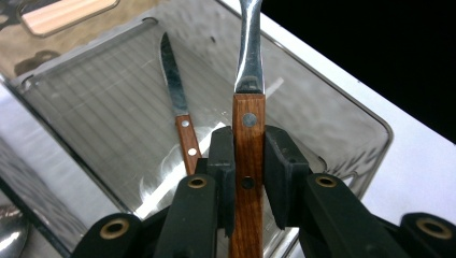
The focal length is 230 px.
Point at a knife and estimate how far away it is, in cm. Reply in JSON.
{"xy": [248, 98], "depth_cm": 9.0}
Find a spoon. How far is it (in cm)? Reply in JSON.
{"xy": [13, 220], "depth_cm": 15.5}
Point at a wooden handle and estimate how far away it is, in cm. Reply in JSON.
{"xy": [245, 243], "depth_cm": 9.3}
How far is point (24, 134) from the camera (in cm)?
18.7
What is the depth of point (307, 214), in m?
0.070
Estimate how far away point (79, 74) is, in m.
0.221
